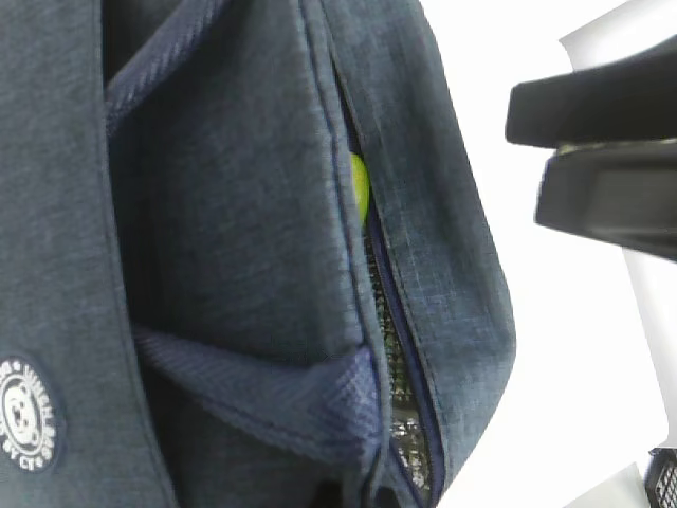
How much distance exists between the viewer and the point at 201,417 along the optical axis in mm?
139

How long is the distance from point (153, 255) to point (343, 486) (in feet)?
0.266

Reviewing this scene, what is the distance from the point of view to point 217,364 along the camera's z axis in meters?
0.132

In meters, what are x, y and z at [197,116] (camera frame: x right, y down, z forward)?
(-0.039, -0.033, 0.143)

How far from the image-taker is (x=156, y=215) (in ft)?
0.491

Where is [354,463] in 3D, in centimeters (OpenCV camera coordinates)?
(0.3, 4.8, 11.2)

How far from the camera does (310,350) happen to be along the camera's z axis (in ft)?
0.410

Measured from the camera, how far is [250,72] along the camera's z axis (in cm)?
13.2

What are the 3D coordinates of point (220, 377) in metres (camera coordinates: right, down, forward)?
(-0.029, 0.035, 0.129)

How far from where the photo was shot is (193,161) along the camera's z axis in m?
0.143

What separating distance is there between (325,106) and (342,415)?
0.227 feet

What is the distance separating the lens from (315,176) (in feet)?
0.398

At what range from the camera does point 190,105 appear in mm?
143

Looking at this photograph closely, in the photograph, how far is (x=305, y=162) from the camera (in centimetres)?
12.3

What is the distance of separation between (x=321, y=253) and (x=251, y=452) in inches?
2.17

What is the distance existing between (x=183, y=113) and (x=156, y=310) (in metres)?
0.056

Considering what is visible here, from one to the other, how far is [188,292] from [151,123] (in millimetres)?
50

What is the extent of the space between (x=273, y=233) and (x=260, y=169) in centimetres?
1.7
